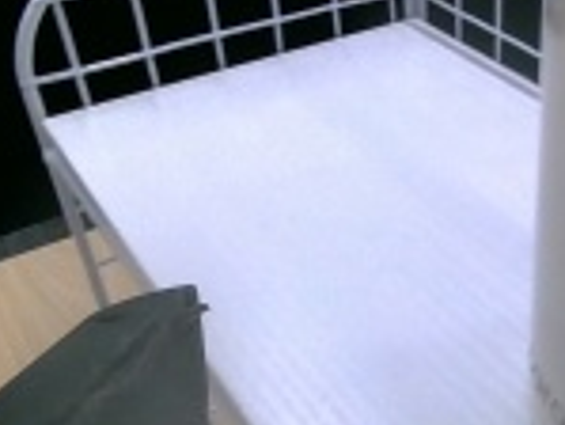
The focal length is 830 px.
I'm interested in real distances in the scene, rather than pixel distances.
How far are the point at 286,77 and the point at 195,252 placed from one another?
108 mm

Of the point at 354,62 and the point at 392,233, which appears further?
the point at 354,62

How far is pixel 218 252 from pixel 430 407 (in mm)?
82

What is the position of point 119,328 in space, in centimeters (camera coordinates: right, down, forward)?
(-1.6, 1.2, 9.1)

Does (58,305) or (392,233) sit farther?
(58,305)

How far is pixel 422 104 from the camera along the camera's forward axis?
0.29 metres

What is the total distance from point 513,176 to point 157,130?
12.2cm

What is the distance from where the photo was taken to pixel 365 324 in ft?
0.65

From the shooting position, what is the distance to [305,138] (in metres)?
0.28

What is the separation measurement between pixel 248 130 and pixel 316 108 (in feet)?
0.09

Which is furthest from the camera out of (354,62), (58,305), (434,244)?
(58,305)

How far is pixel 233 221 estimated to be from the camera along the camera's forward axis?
0.799ft

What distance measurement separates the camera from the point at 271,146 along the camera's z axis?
279 millimetres

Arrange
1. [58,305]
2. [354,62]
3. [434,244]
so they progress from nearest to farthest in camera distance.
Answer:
[434,244] → [354,62] → [58,305]

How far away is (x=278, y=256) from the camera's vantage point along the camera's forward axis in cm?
22.7

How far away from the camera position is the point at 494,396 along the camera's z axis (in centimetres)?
17.3

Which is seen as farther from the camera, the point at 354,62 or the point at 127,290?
the point at 127,290

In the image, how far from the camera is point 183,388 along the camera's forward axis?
94 millimetres

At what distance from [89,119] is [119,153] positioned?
3.0 centimetres

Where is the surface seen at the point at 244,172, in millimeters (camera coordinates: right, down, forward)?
(-10, -12, 265)

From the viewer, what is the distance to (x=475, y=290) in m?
0.20

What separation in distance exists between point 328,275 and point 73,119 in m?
0.13

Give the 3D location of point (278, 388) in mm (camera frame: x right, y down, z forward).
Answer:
(-1, 39, 185)
